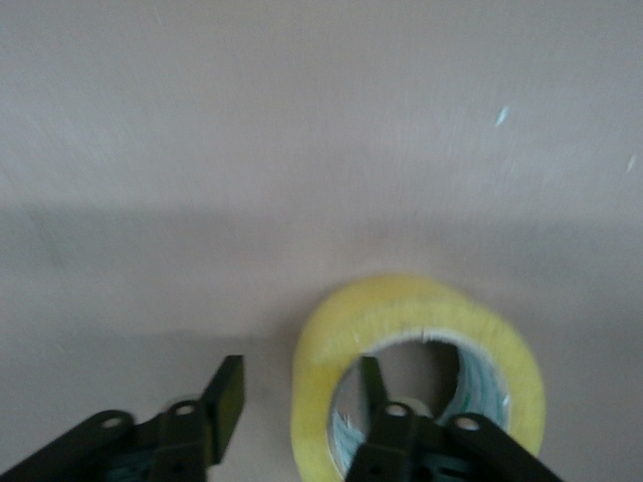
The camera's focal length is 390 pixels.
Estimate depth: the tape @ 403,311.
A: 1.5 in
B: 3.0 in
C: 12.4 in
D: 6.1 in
D
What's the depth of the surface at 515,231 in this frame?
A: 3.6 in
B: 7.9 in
B
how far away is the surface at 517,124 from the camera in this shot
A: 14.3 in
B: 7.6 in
B
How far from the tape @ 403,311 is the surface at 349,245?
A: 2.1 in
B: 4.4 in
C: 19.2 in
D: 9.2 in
A
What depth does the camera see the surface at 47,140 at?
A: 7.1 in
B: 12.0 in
A
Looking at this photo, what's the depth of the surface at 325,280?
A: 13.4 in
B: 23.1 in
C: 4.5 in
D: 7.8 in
D
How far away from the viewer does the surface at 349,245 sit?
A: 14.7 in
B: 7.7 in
B
